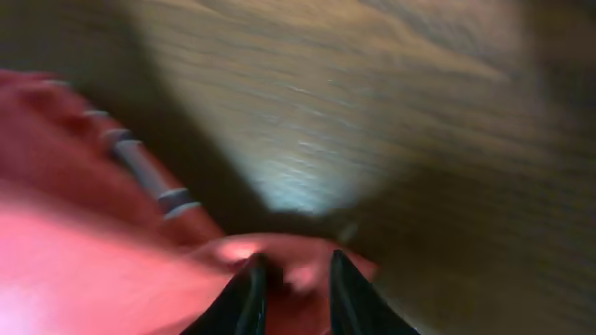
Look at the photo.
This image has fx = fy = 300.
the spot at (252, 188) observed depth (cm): 11.0
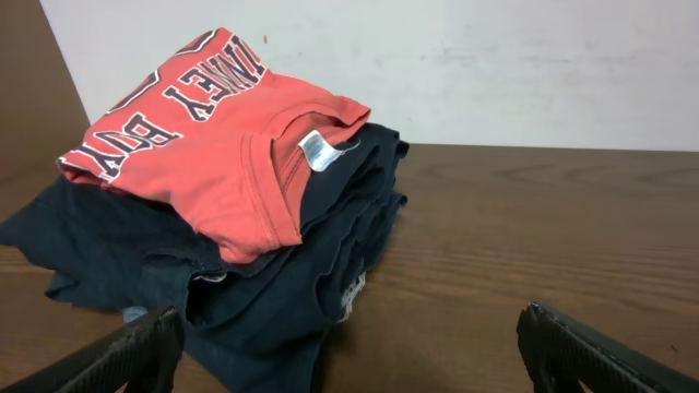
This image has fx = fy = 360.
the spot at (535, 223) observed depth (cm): 41.3
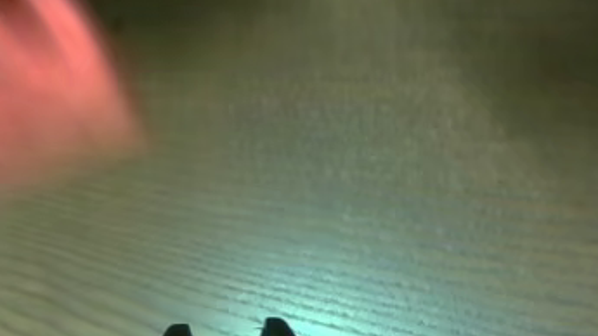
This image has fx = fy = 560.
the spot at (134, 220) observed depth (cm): 24.7
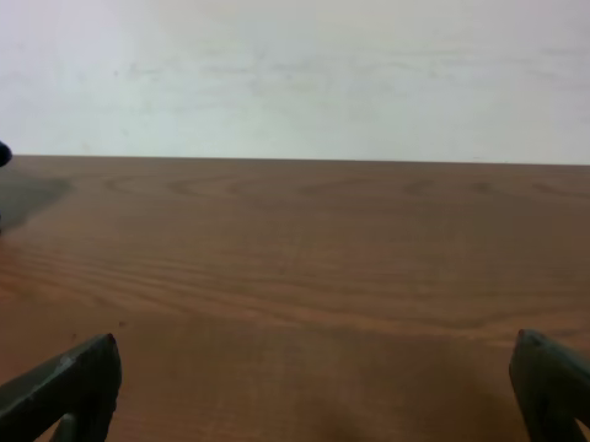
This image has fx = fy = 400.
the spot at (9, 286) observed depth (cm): 40.9
